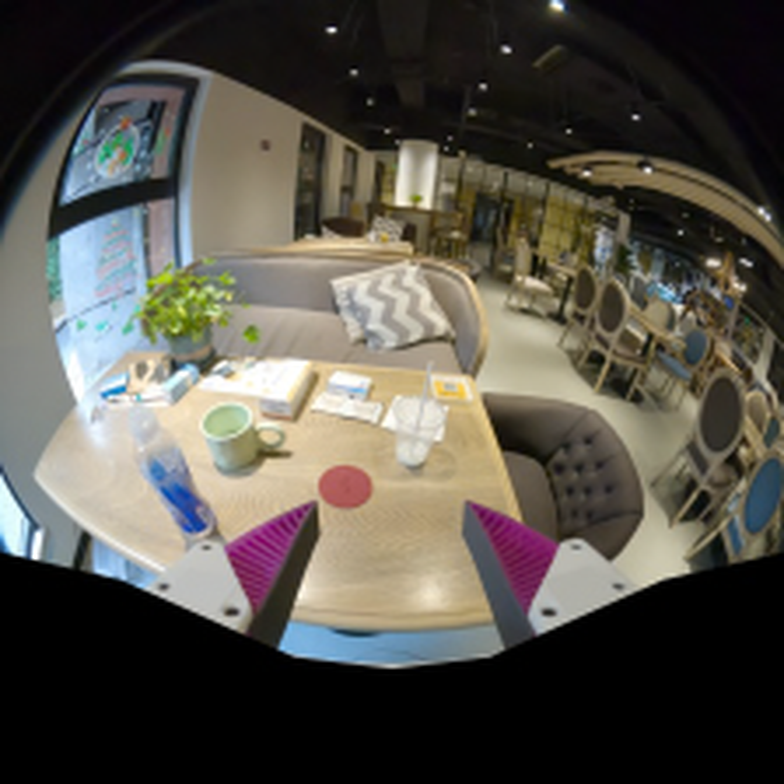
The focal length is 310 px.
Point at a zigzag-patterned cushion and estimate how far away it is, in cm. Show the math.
Pixel: (397, 309)
Edge pixels: (366, 325), (431, 300)
Span in pixels = √((431 - 366)² + (325 - 300)²) = 70 px
Actual span ≈ 33.6 cm
Depth = focal length · actual span / span in pixels = 310 · 33.6 / 70 = 148.8 cm
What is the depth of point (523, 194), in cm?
491.4
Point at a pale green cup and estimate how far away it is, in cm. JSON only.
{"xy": [232, 421], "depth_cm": 52.8}
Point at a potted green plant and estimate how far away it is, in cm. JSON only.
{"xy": [180, 306], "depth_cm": 59.0}
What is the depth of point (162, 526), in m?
0.350
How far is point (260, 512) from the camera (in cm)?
42.6
